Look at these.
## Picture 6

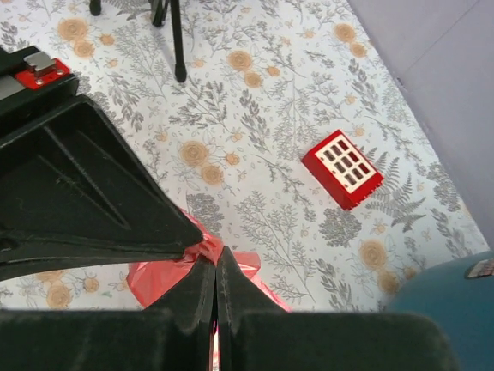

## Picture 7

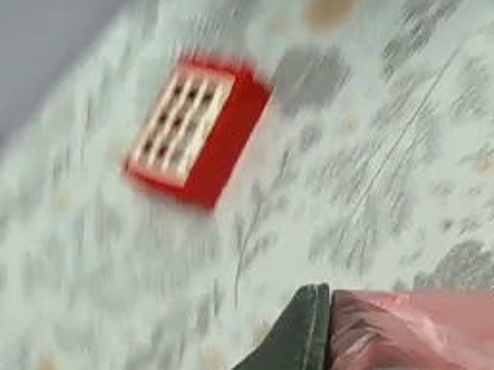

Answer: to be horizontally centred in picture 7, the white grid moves right.
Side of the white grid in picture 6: right.
